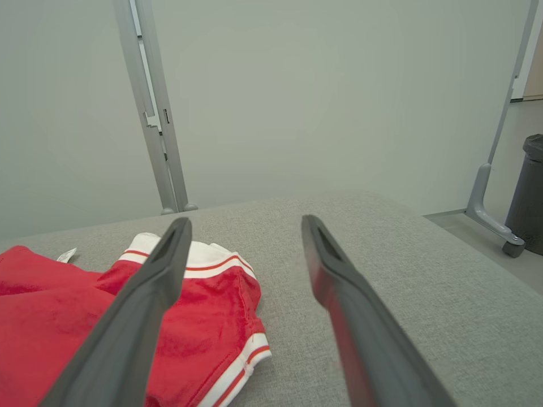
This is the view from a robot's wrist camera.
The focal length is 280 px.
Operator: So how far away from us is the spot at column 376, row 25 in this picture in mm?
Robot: 708
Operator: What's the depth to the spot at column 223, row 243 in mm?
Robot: 372
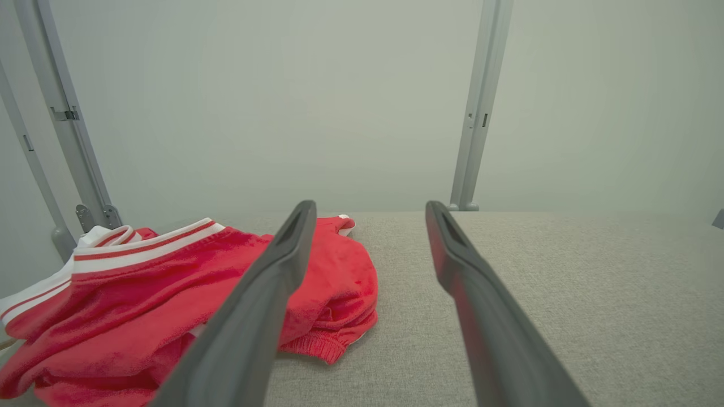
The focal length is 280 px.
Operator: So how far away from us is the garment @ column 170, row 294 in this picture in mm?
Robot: 203
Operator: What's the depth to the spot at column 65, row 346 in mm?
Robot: 175
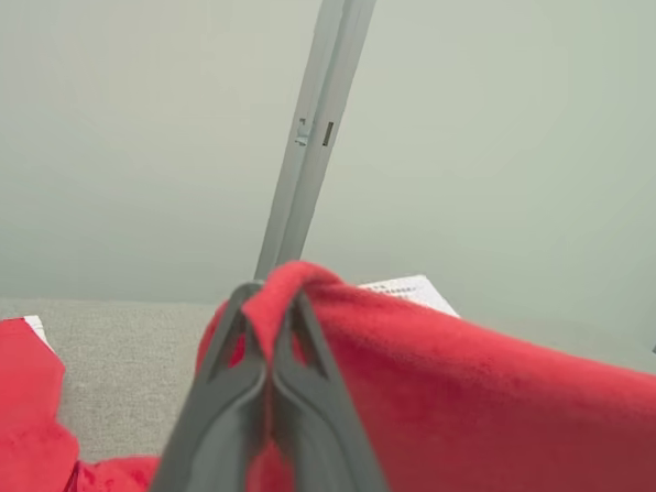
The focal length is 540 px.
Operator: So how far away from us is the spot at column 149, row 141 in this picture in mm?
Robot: 689
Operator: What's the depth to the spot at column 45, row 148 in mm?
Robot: 641
